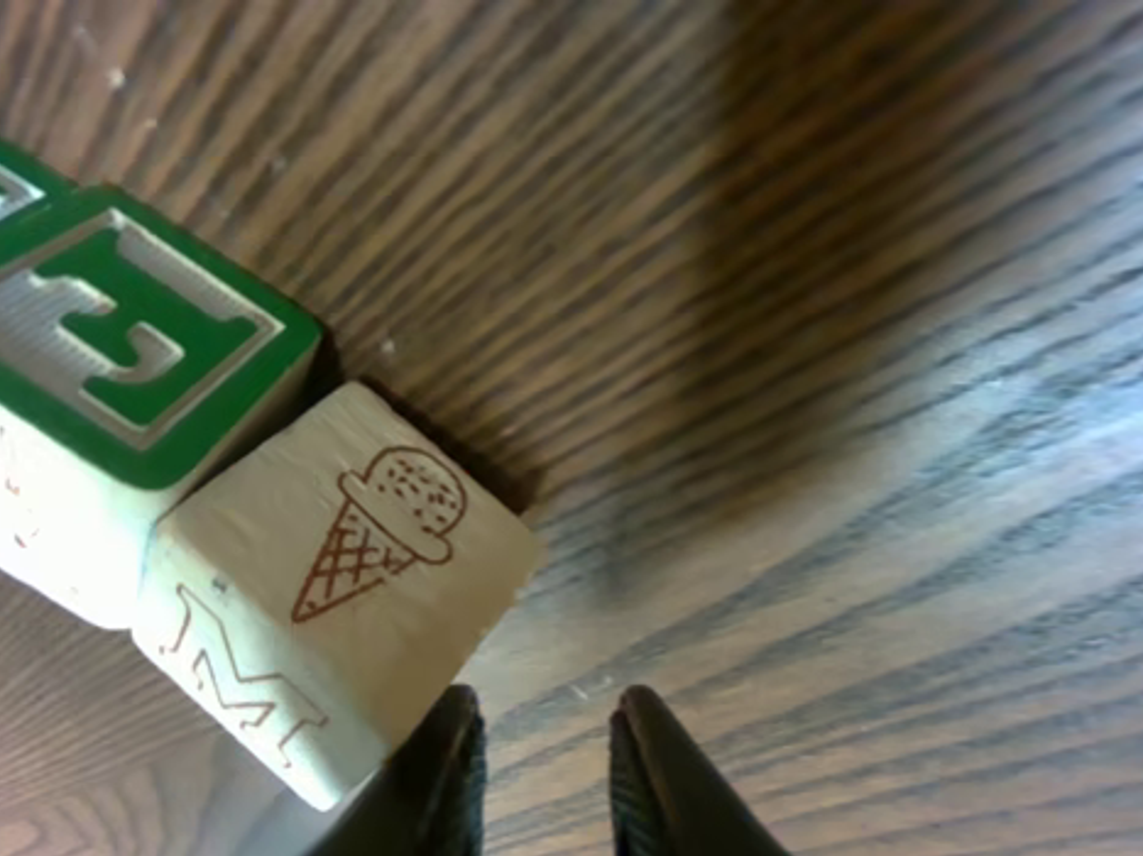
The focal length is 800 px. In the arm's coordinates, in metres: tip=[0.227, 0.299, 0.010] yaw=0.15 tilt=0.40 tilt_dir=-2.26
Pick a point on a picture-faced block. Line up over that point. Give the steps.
Picture-faced block: at (94, 363)
Going straight down, the gripper lands at: (582, 606)
Offset right in the image ≈ -0.044 m
Offset up in the image ≈ 0.045 m
Image right, in the arm's axes = (cos(yaw), sin(yaw)) = (cos(0.15), sin(0.15)) = (0.989, 0.149)
Image up, in the arm's axes = (-sin(yaw), cos(yaw)) = (-0.149, 0.989)
Move = offset right × image right + offset up × image up = -0.044 × (0.989, 0.149) + 0.045 × (-0.149, 0.989) = (-0.050, 0.038) m
New position = tip + move = (0.227, 0.299) + (-0.050, 0.038) = (0.177, 0.337) m
Length of the move = √((-0.050)² + 0.038²) = 0.063 m
Lined up to begin with (within 0.02 m)? 0.063 ≥ 0.02, so no
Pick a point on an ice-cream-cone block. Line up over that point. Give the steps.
Ice-cream-cone block: at (338, 566)
Going straight down, the gripper lands at: (582, 606)
Offset right in the image ≈ -0.019 m
Offset up in the image ≈ 0.029 m
Image right, in the arm's axes = (cos(yaw), sin(yaw)) = (cos(0.15), sin(0.15)) = (0.989, 0.149)
Image up, in the arm's axes = (-sin(yaw), cos(yaw)) = (-0.149, 0.989)
Move = offset right × image right + offset up × image up = -0.019 × (0.989, 0.149) + 0.029 × (-0.149, 0.989) = (-0.023, 0.026) m
New position = tip + move = (0.227, 0.299) + (-0.023, 0.026) = (0.204, 0.325) m
Length of the move = √((-0.023)² + 0.026²) = 0.035 m
Lined up to begin with (within 0.02 m)? 0.035 ≥ 0.02, so no
